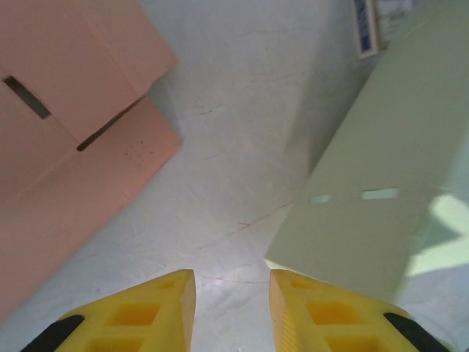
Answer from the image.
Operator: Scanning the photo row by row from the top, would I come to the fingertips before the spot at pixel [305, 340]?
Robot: Yes.
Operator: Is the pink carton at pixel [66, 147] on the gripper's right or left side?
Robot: Left.
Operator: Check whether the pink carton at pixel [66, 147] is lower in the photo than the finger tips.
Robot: No.
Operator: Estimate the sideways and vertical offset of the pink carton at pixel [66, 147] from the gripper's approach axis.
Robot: Left: 75 mm / up: 27 mm.
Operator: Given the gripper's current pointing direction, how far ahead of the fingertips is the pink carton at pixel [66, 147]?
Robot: 55 mm.
